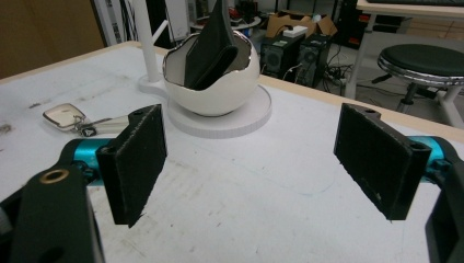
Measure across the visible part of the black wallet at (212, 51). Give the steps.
Actual span ≈ 9.0 cm
Edges: (192, 89), (229, 22)
Span in the image = √((229 − 192)² + (89 − 22)²) = 77 px
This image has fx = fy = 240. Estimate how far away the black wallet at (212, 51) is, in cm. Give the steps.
Depth = focal length × actual span / span in the image = 240 × 9.0 / 77 = 28.1 cm
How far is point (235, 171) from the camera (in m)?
0.277
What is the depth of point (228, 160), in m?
0.291
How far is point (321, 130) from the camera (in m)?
0.338
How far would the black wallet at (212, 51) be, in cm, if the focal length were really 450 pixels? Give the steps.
Depth = focal length × actual span / span in the image = 450 × 9.0 / 77 = 52.6 cm
